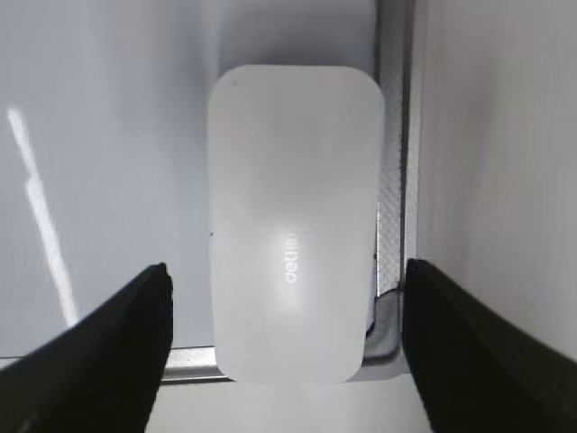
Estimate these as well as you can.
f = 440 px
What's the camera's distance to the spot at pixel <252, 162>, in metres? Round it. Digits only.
0.16

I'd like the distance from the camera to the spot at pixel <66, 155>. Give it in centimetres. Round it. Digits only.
19

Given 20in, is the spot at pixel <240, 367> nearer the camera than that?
Yes.

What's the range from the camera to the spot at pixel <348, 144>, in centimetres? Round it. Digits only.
15

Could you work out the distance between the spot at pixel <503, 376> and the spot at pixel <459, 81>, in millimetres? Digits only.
143

